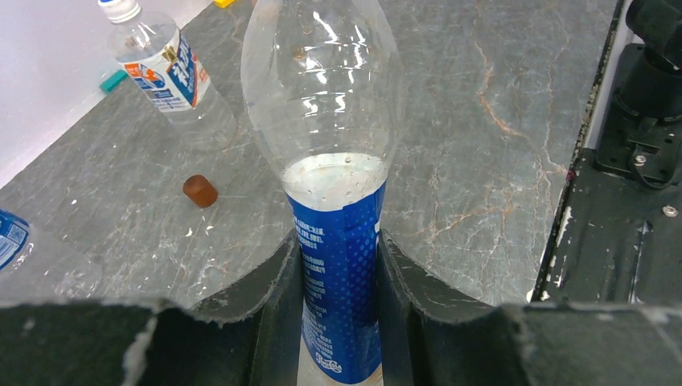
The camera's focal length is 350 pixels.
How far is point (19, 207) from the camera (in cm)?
48.1
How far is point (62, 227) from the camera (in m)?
0.446
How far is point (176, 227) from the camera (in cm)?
40.8
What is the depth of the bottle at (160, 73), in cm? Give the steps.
Actual size: about 6.9 cm
Edge pixels: (140, 87), (194, 52)
Size in the image = sqrt((194 - 140)^2 + (87 - 52)^2) = 64 px
Depth = focal length * actual size / size in the image = 350 * 6.9 / 64 = 37.7 cm
